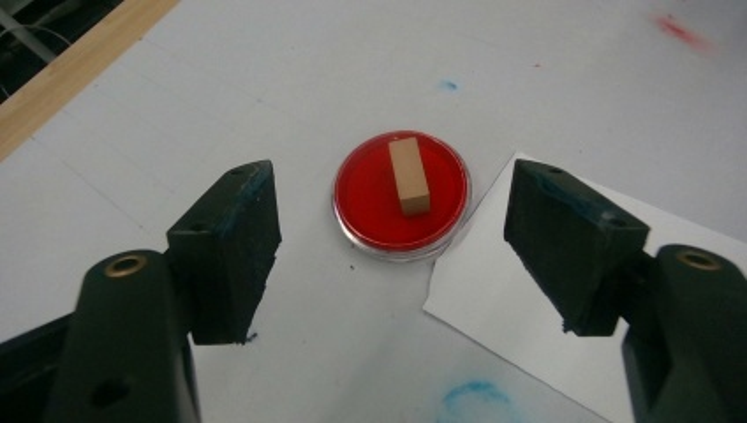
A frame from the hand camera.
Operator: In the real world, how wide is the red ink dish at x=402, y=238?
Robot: 3.0 in.
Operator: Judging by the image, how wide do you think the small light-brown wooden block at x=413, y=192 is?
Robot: 0.6 in.
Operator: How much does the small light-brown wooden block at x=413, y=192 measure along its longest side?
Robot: 1.6 in.
